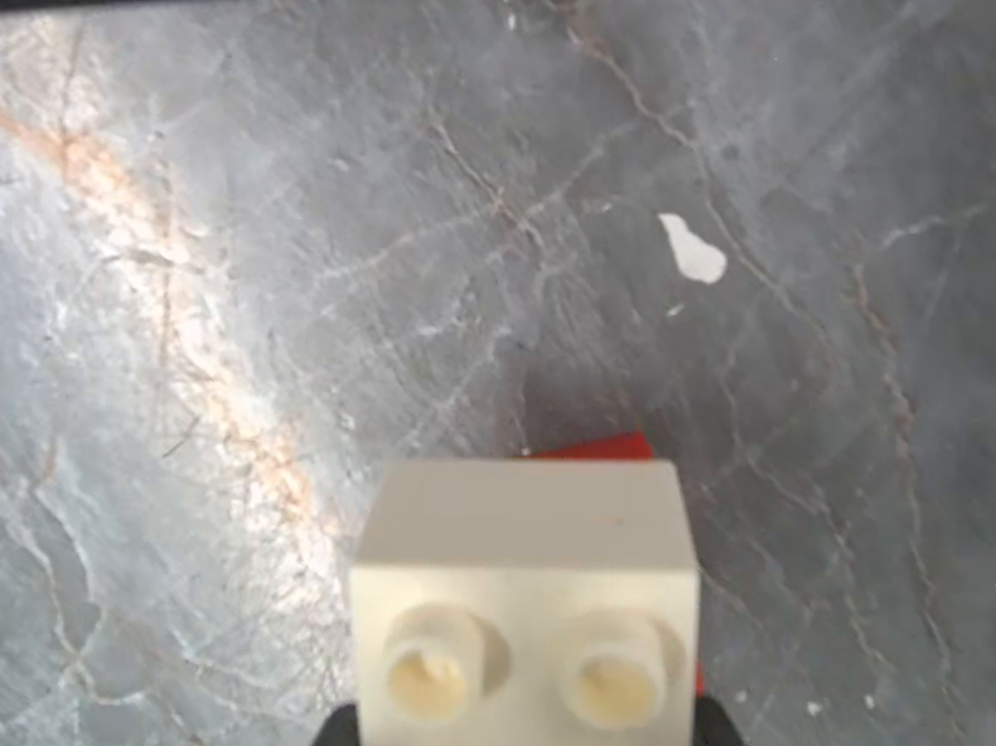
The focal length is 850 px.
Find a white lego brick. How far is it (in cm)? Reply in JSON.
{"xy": [523, 571], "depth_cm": 7.6}
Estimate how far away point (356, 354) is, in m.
0.120
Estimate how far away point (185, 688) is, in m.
0.128
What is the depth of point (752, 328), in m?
0.121
